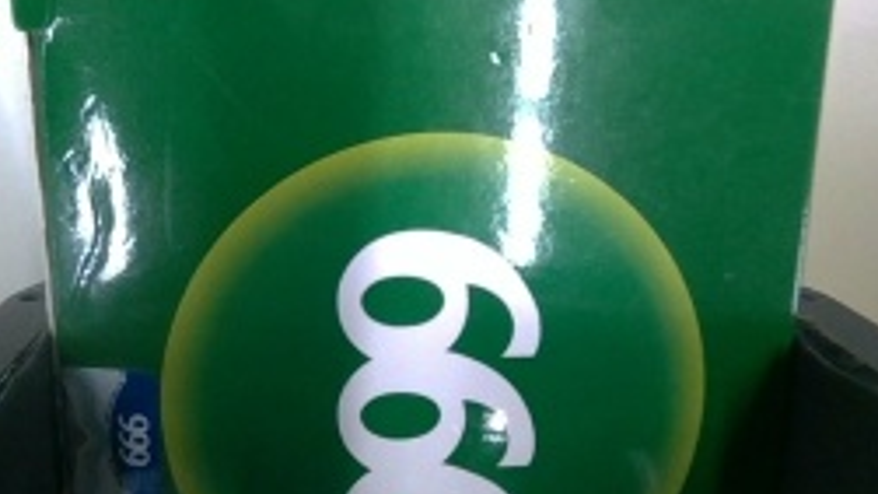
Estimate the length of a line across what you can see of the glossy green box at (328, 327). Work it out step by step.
Real size ≈ 7.4 cm
Edge pixels: (57, 327), (788, 327)
Size in pixels = 788 - 57 = 731 px
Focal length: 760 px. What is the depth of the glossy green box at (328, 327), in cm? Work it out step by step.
Distance from the camera = focal length * real size / size in pixels = 760 * 7.4 / 731 = 7.7 cm
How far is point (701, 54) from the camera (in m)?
0.07
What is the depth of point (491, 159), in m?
0.07
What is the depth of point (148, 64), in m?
0.07
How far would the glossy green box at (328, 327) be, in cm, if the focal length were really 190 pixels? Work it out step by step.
Distance from the camera = focal length * real size / size in pixels = 190 * 7.4 / 731 = 1.9 cm
